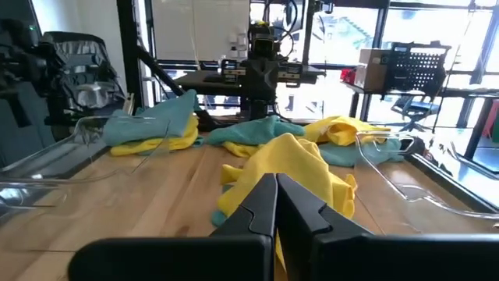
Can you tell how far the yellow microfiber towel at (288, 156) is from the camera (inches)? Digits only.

13.9

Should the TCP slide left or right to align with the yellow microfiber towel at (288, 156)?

right

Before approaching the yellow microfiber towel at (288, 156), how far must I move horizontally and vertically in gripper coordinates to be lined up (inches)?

1.5 right and 3.5 down

